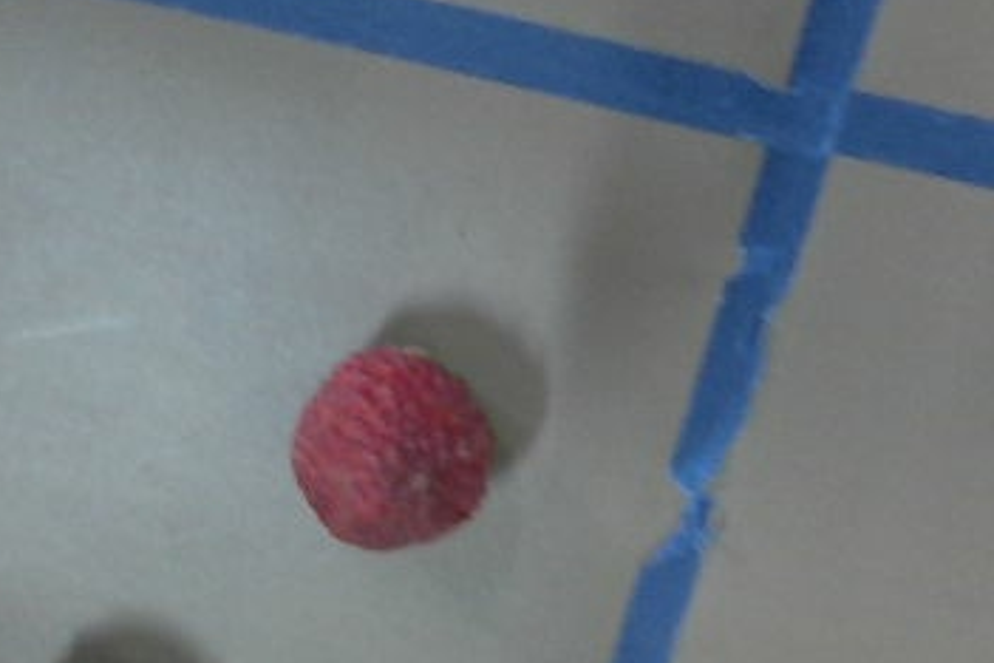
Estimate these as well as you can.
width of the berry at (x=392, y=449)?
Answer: ~0.029 m.
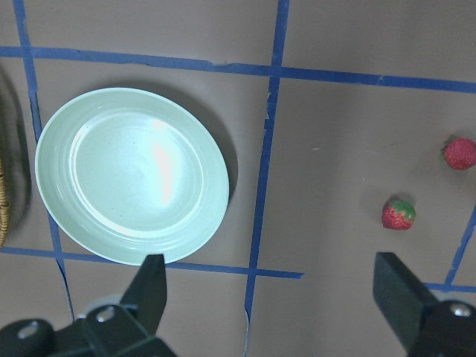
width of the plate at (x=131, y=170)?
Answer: ~0.196 m.
